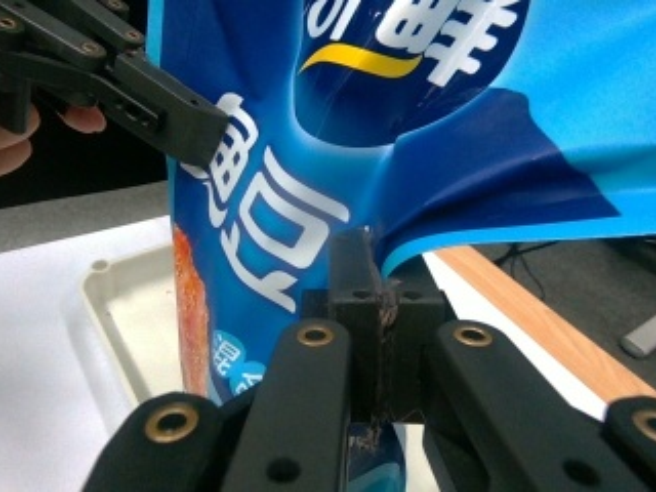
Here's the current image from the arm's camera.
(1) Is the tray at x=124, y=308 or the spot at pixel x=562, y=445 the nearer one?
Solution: The spot at pixel x=562, y=445.
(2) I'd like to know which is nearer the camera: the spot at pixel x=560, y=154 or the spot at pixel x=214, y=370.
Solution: The spot at pixel x=560, y=154.
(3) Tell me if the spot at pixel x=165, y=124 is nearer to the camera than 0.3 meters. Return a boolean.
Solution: True
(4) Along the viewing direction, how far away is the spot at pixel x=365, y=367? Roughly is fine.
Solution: 0.08 meters.
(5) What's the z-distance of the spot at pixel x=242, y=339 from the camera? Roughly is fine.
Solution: 0.14 meters.
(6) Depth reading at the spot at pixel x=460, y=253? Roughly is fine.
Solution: 0.55 meters.
